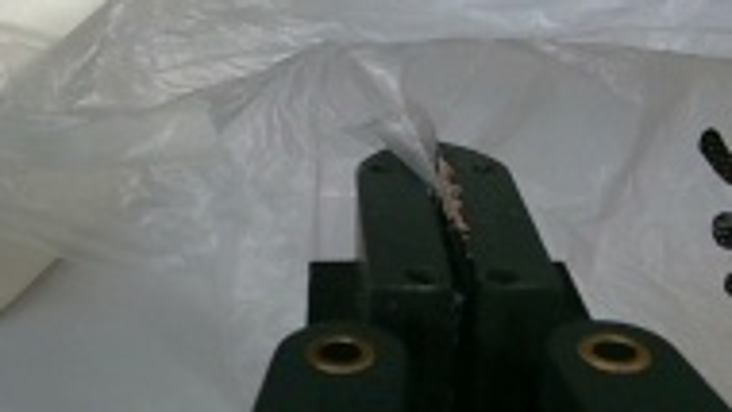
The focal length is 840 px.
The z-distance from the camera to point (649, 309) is 226 mm.
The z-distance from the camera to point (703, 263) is 225 mm.
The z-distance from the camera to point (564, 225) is 234 mm.
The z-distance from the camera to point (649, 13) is 277 mm.
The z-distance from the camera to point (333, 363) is 73 mm.
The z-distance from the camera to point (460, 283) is 90 mm.
